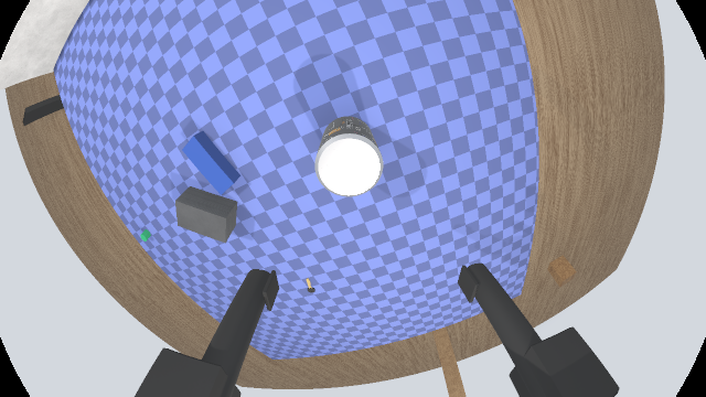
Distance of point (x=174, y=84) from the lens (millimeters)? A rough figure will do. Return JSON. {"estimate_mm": 275}
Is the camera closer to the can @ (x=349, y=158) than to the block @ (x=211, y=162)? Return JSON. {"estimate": true}
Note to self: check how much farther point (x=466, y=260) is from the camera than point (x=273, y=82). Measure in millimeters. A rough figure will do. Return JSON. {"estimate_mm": 195}
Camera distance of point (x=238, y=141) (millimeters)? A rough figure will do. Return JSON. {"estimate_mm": 335}
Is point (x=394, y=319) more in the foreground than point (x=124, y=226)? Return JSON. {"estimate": true}
